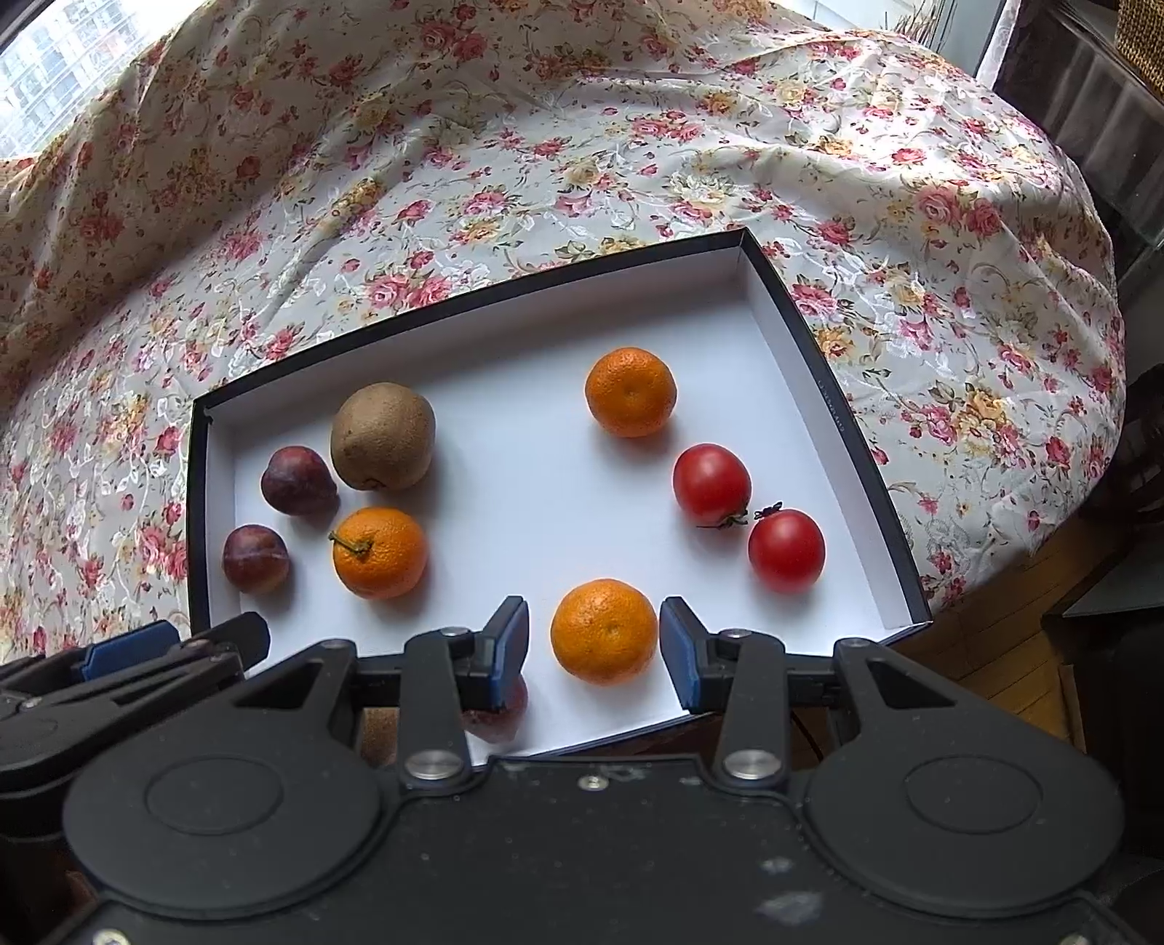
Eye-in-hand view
Can you tell me if the black-rimmed white box at pixel (531, 503) is right or left of the plum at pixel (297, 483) in this shot?

right

Horizontally in the photo, is the path from the plum to the orange at pixel (604, 631) to the right or to the left?

right

Pretend the robot grabs the kiwi and brings it to the orange at pixel (604, 631). Does the gripper carry it left or right in the frame?

right

Is the orange at pixel (604, 631) narrow enough for the jaws at an opening of 0.022m? Yes or no?

no

